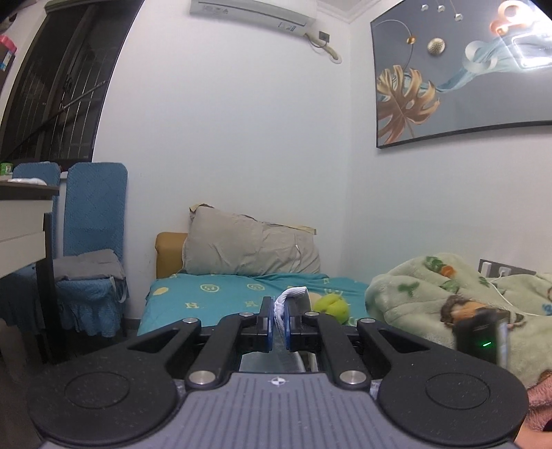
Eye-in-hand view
So is the spot at pixel (418, 95) further from the camera than 60 centimeters, would you say?
A) Yes B) No
Answer: A
Going by depth from the camera, is the spot at pixel (150, 323) the nearer one relative to the bed at (214, 294)?
A) No B) Yes
Answer: B
Which lies at the greater depth: the spot at pixel (309, 175) or the spot at pixel (163, 104)?
A) the spot at pixel (163, 104) B) the spot at pixel (309, 175)
Answer: B
Tell me the distance from the viewpoint to the spot at pixel (81, 244).
A) 59.7 centimeters B) 102.2 centimeters
Answer: B
How far is the spot at pixel (364, 225) from me, looking through this camera?
A) 234.0 centimeters B) 53.5 centimeters C) 87.5 centimeters D) 143.1 centimeters
Answer: D
